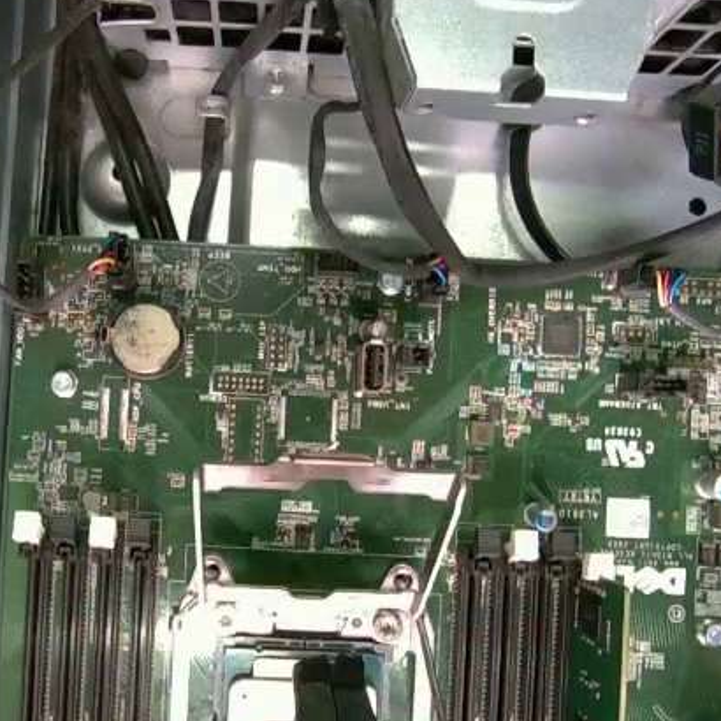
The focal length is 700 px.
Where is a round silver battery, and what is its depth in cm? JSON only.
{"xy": [143, 336], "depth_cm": 19.9}
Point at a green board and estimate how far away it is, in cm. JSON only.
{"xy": [493, 415], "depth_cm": 20.5}
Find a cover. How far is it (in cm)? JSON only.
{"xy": [326, 479], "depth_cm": 20.2}
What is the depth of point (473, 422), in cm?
20.4
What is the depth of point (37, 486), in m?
0.20
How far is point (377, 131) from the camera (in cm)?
14.1
